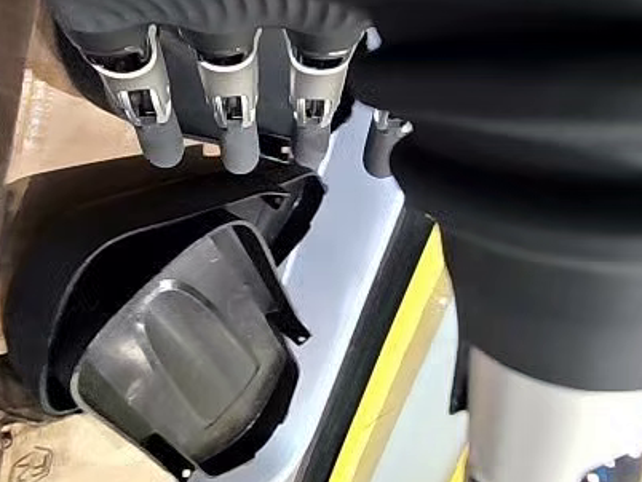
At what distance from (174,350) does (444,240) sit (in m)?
0.376

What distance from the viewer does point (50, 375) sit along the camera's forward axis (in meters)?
0.286

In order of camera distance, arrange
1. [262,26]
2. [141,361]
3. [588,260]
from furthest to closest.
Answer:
[141,361] > [262,26] > [588,260]

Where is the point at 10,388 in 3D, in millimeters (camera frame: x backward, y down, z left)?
(-308, 98, 206)

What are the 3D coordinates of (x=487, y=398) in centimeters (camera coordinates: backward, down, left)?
(-7.2, 2.2, -2.3)

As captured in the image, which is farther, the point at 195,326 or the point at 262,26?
the point at 195,326

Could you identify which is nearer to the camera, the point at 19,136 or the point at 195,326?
the point at 19,136

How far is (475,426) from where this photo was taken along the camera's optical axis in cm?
7.6

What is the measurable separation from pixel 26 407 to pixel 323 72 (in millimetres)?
299

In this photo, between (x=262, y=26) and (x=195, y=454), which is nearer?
(x=262, y=26)

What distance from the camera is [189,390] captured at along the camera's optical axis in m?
0.418

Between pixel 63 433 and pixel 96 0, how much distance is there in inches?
13.12

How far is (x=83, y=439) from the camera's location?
13.68 inches

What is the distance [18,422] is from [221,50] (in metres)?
0.294

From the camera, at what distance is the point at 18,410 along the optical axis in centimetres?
30.5

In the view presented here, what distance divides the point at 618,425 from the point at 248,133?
136 mm

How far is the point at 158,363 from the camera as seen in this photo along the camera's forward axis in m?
0.398

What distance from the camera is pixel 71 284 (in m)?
0.268

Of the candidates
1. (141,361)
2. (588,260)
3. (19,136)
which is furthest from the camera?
(141,361)

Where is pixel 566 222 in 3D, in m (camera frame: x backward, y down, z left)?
(-0.056, -0.002, -0.025)

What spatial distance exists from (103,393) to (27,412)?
50 mm

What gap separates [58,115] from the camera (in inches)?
10.83

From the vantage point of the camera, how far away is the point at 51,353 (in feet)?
0.914
